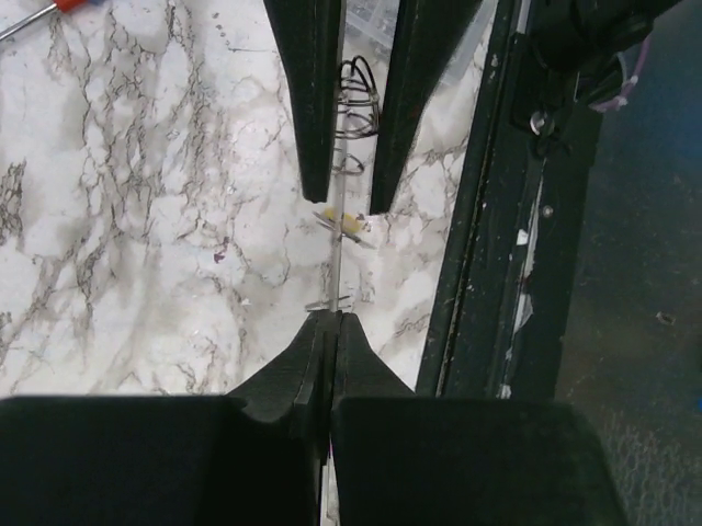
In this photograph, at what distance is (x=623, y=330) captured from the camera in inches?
19.00

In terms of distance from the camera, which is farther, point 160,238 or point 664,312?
point 664,312

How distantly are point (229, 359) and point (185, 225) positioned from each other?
0.124 m

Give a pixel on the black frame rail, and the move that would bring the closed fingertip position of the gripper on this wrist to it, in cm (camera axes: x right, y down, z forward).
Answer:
(472, 240), offset (12.9, -4.8, 30.0)

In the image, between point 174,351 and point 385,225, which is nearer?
point 174,351

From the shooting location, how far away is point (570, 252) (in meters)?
0.472

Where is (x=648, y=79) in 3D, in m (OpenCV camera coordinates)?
(0.360, -0.231, 0.520)

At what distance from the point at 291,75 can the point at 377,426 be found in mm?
94

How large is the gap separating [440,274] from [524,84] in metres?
0.234

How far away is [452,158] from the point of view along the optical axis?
0.447 meters

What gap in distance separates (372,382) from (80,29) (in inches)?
17.06

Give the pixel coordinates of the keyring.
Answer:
(374, 111)

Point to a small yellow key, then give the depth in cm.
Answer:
[349, 225], 41.2 cm

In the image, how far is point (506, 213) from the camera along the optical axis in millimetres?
459

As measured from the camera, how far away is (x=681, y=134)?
52.7 centimetres

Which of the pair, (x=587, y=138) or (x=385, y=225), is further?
(x=587, y=138)

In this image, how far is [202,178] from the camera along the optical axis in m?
0.381

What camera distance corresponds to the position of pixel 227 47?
0.395 meters

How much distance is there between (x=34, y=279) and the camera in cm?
34.2

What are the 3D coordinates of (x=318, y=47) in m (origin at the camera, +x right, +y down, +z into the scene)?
(-0.008, -0.051, 0.098)
